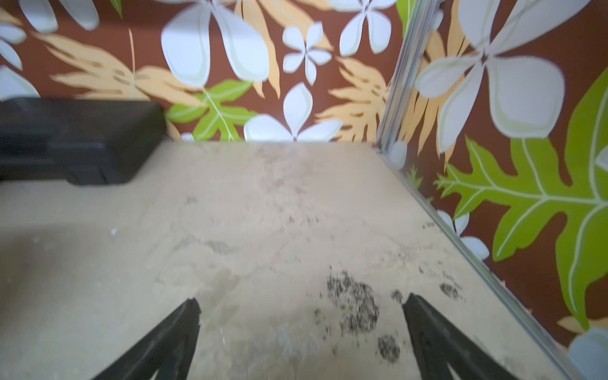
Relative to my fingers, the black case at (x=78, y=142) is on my left.
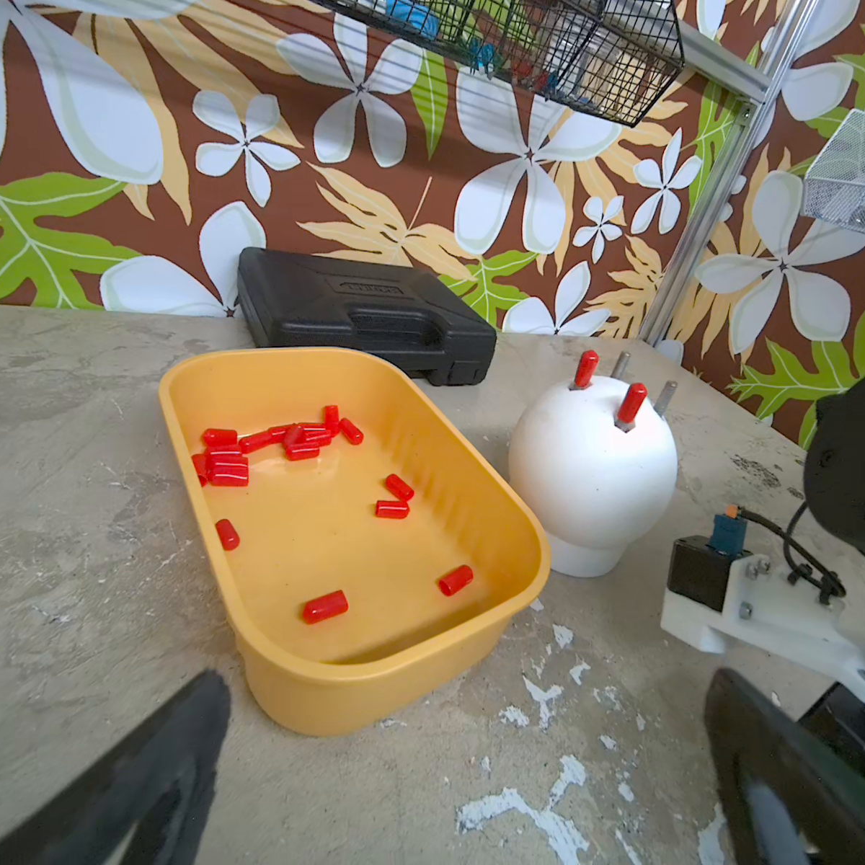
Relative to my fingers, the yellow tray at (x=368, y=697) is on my left.
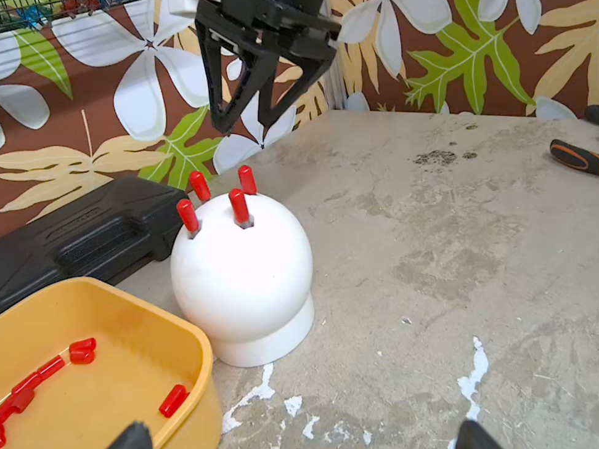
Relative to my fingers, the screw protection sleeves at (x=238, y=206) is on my left.
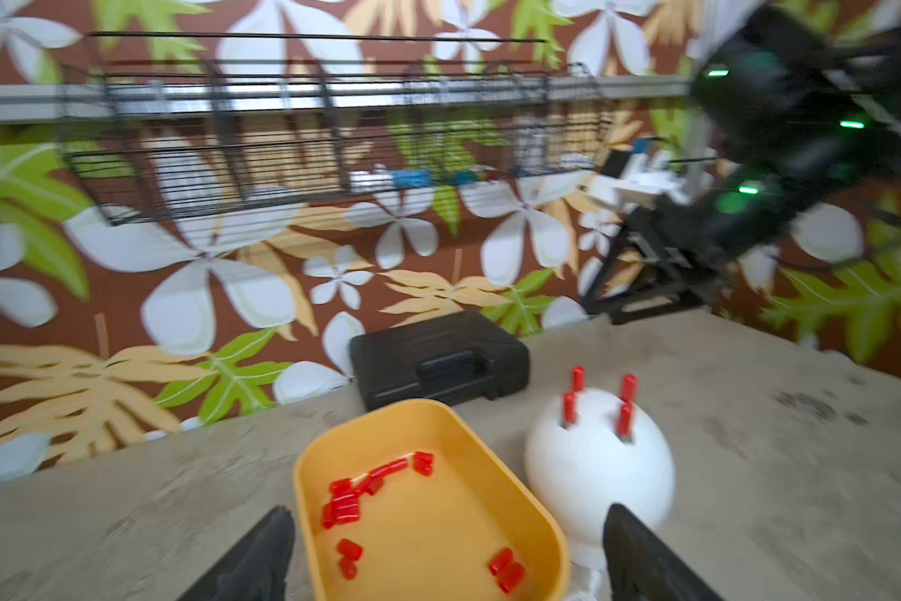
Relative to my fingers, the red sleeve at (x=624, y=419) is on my right.
